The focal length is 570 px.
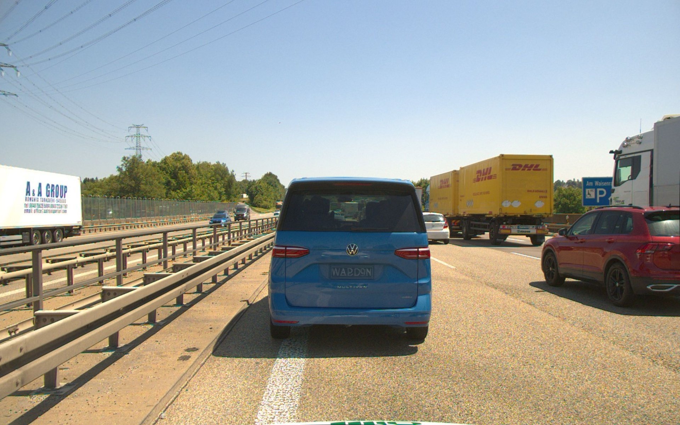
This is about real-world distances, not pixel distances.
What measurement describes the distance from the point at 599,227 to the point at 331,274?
21.3 ft

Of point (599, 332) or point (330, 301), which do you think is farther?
point (599, 332)

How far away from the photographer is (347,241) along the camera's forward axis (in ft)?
20.1

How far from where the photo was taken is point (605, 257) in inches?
394

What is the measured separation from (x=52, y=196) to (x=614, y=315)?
31.1m

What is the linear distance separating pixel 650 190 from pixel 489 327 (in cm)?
901

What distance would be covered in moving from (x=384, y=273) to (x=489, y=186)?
22725 mm

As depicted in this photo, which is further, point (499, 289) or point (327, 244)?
point (499, 289)

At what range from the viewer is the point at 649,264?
8.91 meters

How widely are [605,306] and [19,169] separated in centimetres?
2843

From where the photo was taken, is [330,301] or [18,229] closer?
[330,301]

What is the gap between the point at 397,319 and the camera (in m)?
6.07

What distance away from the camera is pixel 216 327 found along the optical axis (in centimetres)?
704

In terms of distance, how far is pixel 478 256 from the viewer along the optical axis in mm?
19555

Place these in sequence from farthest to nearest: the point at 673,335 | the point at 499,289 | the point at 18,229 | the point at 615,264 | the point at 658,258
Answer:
the point at 18,229 → the point at 499,289 → the point at 615,264 → the point at 658,258 → the point at 673,335

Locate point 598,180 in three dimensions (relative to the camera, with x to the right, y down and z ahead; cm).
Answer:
(1569, -169, 3556)

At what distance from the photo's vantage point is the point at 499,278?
43.8 ft

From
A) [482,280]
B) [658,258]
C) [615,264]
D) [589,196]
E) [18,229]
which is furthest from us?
[589,196]

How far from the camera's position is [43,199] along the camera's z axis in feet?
101

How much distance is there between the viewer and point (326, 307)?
20.1ft

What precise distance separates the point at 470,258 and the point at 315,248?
13.5 meters

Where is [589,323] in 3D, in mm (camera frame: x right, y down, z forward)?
(3405, 1527, 7990)

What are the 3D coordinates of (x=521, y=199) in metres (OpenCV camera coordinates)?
(8.13, -0.41, 26.45)
